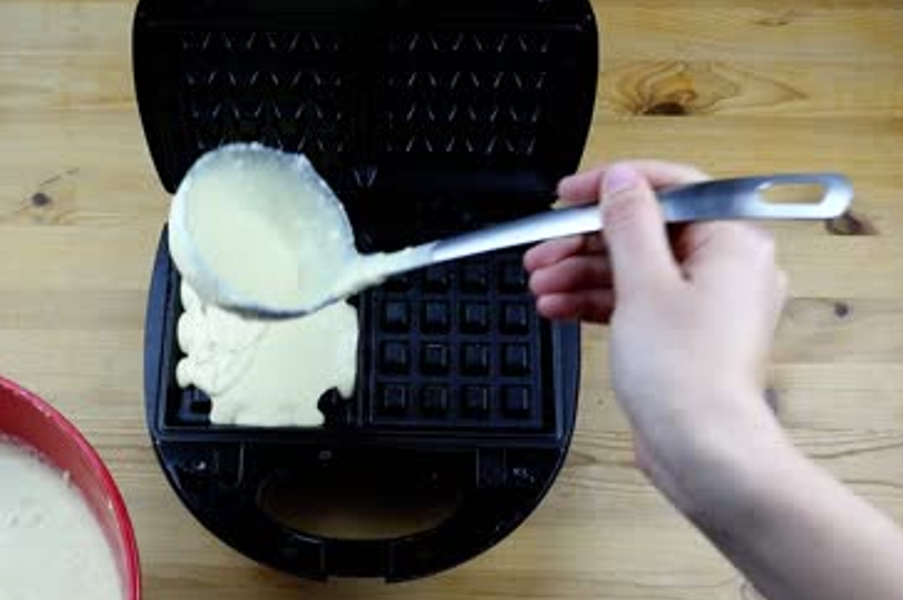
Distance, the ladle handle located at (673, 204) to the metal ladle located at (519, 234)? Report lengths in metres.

0.072 metres

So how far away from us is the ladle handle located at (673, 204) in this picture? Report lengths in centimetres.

86.0 centimetres

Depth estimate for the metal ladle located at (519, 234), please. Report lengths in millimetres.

888 millimetres

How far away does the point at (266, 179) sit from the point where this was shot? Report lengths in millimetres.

976 millimetres

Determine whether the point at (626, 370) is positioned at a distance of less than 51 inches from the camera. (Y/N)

Y

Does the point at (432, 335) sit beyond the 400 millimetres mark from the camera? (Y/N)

Y

